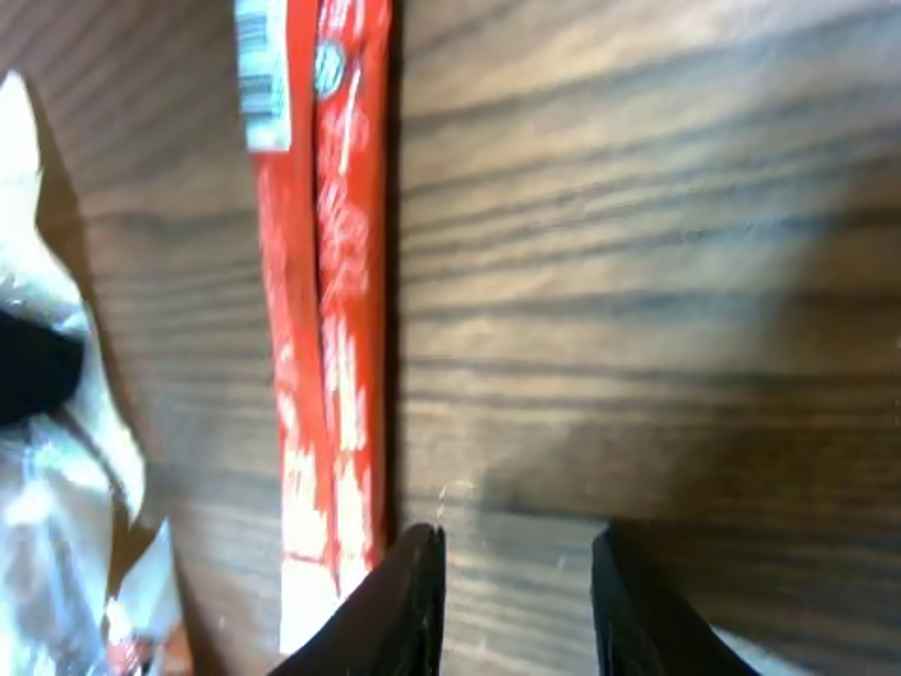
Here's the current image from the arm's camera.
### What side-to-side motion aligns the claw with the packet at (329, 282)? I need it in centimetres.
3.5 centimetres to the left.

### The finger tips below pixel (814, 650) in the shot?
No.

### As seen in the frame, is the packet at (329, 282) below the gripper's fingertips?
No.

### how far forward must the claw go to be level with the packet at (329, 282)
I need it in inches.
1.2 inches.

